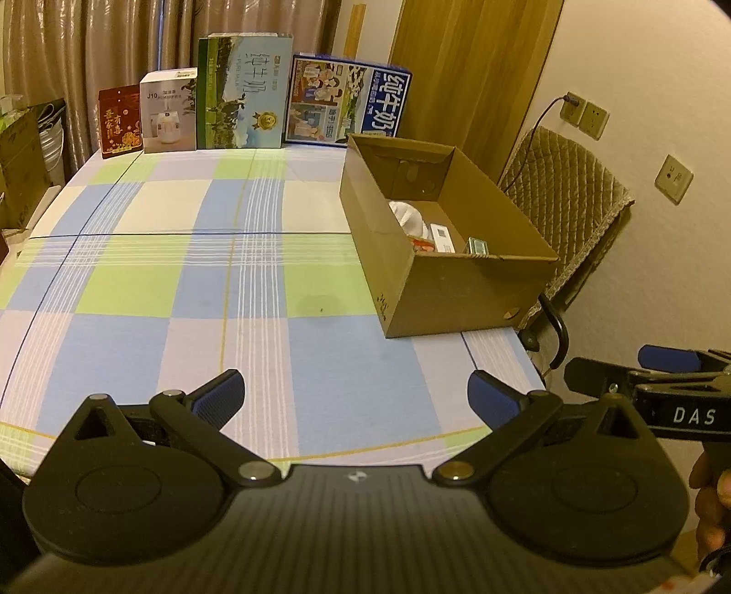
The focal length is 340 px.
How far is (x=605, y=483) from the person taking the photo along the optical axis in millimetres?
45

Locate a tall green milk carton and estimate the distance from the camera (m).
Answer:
(245, 92), 0.620 m

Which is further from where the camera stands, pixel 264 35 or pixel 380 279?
pixel 264 35

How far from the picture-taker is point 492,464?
0.200 ft

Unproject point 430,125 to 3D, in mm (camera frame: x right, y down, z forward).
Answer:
(213, -481, 903)

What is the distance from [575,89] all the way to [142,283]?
1.132m

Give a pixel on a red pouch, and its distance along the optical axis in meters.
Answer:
(120, 121), 0.570 meters

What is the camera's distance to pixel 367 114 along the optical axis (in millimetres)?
749

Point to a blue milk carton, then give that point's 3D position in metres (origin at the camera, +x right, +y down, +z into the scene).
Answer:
[350,103], at (-0.018, -0.442, 0.725)

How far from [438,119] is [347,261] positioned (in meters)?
0.650

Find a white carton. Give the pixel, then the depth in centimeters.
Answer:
[168,117], 60.4 centimeters

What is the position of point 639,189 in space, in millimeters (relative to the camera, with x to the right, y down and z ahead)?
(686, -244, 591)

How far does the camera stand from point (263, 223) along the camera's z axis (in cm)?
53.3

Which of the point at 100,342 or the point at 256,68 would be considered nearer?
the point at 100,342

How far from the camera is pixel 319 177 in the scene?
2.220 feet

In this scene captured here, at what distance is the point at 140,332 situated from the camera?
344 millimetres

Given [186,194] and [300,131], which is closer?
[186,194]

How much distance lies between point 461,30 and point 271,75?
0.532m

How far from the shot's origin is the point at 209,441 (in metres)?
0.068

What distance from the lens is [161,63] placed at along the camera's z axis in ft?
3.652

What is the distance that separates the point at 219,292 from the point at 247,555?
1.349 ft
